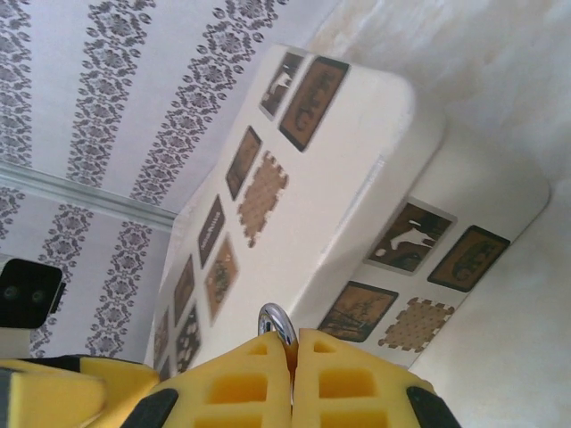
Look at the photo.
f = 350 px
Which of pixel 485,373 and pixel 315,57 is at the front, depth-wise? It's pixel 485,373.
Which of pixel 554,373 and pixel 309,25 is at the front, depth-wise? It's pixel 554,373.
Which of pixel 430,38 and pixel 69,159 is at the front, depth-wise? It's pixel 430,38.
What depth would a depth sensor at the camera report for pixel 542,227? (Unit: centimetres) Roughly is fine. That's 14 centimeters.
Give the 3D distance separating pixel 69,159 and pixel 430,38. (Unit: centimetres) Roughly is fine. The distance is about 72 centimeters.
